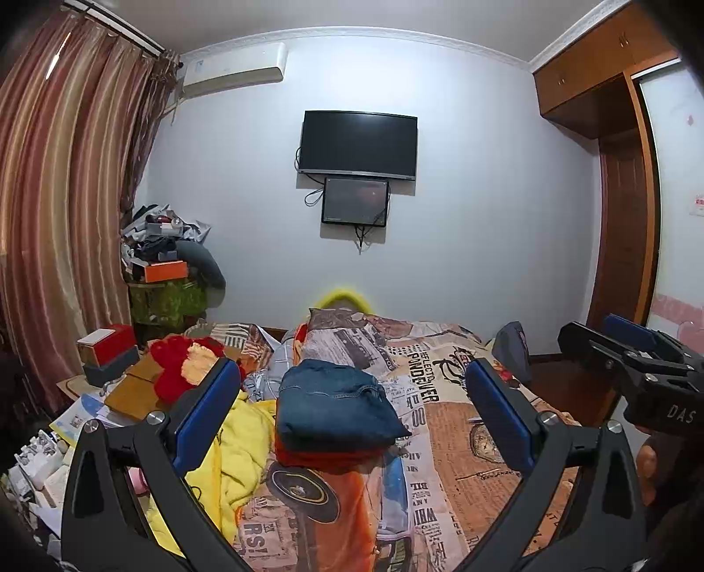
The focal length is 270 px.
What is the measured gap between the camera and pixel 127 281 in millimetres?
1282

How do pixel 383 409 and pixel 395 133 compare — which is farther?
pixel 395 133

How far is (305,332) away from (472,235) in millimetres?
1322

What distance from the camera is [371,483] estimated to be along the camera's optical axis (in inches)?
15.64

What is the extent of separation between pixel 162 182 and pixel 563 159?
3225 mm

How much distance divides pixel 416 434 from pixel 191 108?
244.6 cm

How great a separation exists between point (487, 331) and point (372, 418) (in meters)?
1.658

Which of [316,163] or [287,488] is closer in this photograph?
[287,488]

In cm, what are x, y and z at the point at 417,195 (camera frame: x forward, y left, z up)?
(163.3, -41.3, 56.4)

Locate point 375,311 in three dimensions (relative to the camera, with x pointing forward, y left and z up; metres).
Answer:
(1.794, -0.149, -0.183)

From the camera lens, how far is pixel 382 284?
69.23 inches

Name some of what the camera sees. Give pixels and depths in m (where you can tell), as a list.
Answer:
- red garment (325, 458): 0.435 m
- bright yellow garment (237, 458): 0.383 m
- curtain (57, 185)
- bedspread (462, 440): 0.466 m

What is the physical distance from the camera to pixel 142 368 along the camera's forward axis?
64.6 cm

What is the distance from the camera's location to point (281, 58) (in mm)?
1362

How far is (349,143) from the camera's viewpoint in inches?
59.50

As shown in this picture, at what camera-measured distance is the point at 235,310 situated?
71.70 inches

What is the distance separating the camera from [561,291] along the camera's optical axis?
1730mm
